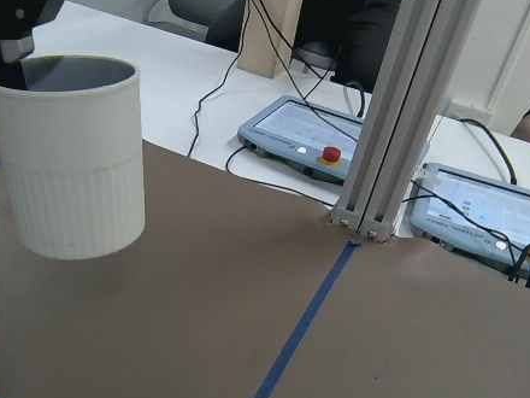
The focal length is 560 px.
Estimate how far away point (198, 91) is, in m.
1.151
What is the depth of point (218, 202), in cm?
64.3
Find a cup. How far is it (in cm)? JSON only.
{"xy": [69, 138], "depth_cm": 32.9}
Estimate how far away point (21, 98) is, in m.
0.315
